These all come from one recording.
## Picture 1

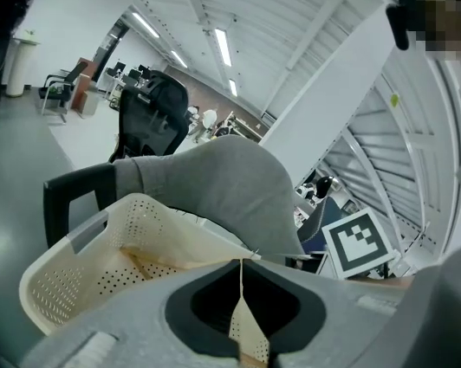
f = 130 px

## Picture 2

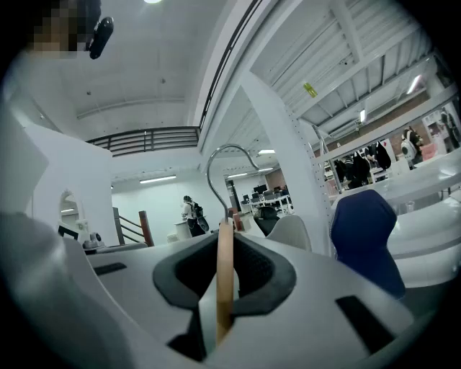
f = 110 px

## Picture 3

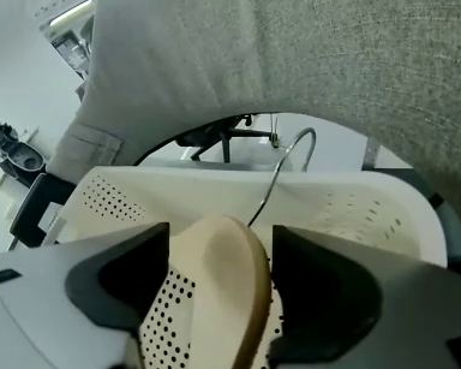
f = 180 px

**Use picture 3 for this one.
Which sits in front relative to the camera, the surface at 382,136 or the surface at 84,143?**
Of the surface at 84,143 and the surface at 382,136, the one nearer the lens is the surface at 382,136.

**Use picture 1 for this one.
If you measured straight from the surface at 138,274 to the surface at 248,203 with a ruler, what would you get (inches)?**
The straight-line distance between the surface at 138,274 and the surface at 248,203 is 13.0 inches.

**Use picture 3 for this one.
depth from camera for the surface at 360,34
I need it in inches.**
The photo places the surface at 360,34 at a depth of 2.8 inches.

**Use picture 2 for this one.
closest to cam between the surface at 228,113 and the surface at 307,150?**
Comparing the surface at 228,113 with the surface at 307,150, the nearer to the camera is the surface at 307,150.

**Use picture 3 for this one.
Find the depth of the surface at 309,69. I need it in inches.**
The surface at 309,69 appears at a camera distance of 4.9 inches.

